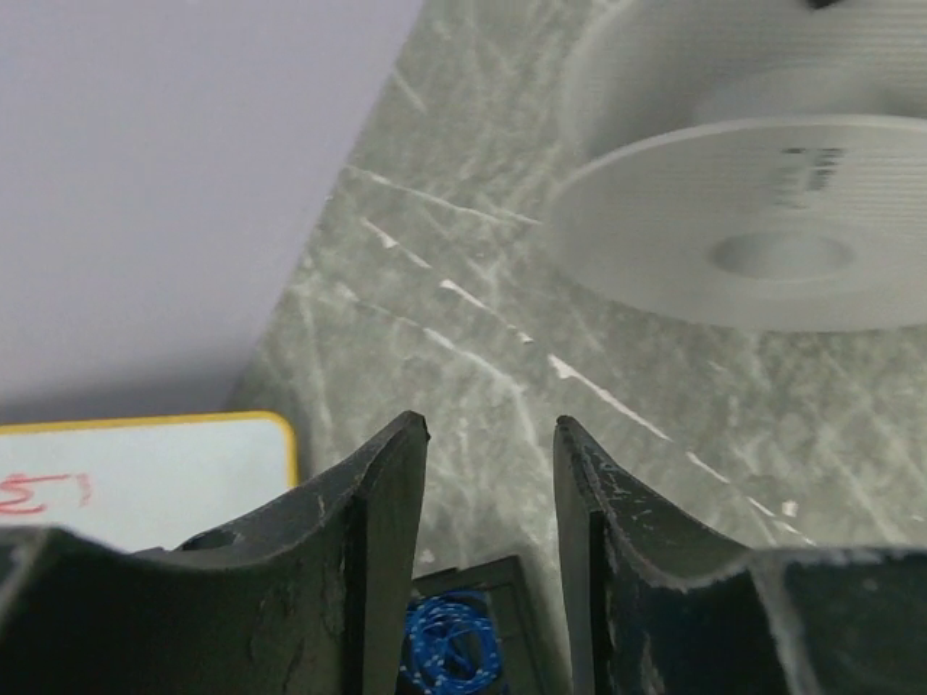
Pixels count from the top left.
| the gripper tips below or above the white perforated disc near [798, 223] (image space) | Below. |
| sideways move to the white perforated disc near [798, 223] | Right by 4 in. |
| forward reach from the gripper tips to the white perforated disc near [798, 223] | 4 in. |
